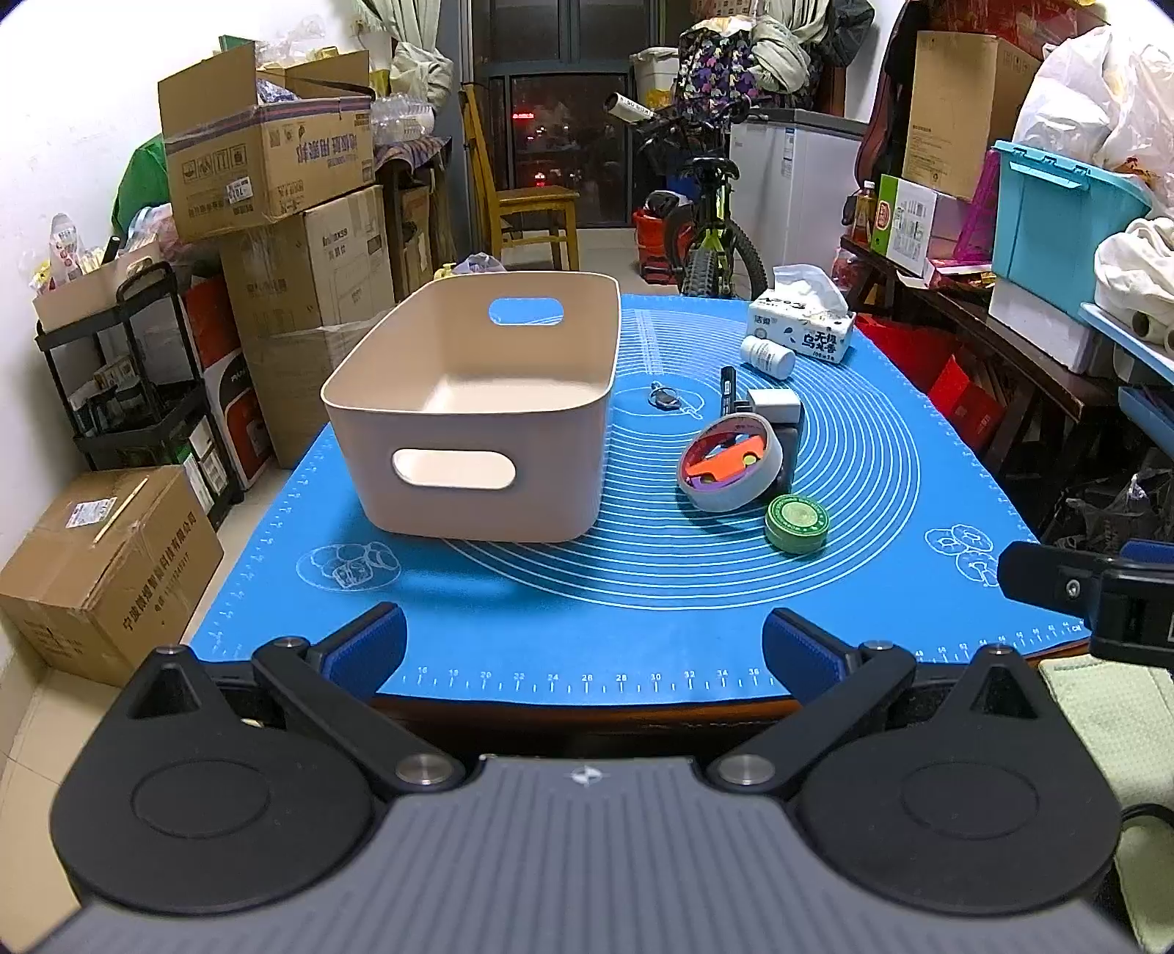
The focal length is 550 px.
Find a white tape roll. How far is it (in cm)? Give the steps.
Pixel: (727, 494)
Edges: (688, 497), (773, 429)
Span in pixels = sqrt((773 - 688)^2 + (497 - 429)^2) = 109 px
True span ≈ 8.3 cm
Depth = focal length * true span / span in pixels = 550 * 8.3 / 109 = 41.9 cm
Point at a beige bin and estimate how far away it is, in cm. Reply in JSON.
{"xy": [470, 428], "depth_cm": 31.3}
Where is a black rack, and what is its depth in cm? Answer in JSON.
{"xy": [177, 409], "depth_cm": 88.7}
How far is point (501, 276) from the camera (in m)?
0.54
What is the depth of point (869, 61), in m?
1.47
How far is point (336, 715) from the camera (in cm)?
6.8
